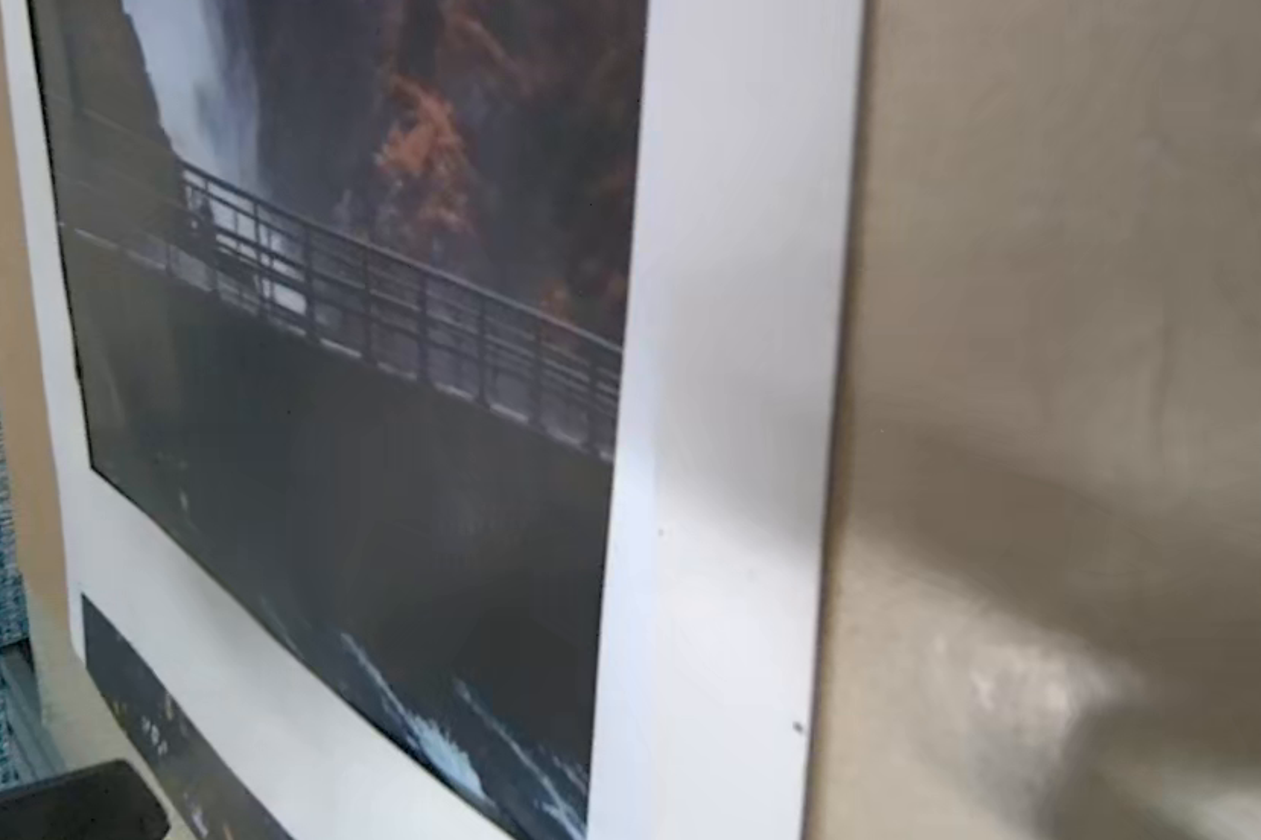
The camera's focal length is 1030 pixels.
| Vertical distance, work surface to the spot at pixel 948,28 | 0.0 inches |
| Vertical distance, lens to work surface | 3.6 inches |
